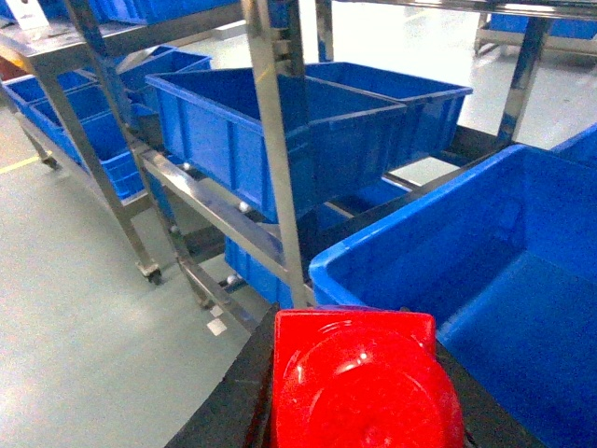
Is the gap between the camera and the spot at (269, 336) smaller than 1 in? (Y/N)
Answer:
N.
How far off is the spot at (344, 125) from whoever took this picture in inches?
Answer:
~25.6 in.
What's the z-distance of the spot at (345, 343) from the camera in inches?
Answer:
~2.6 in.
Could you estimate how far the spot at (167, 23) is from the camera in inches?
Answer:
~44.1 in.
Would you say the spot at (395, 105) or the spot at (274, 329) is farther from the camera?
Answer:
The spot at (395, 105).
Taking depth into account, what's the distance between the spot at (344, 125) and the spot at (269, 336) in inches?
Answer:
~24.2 in.
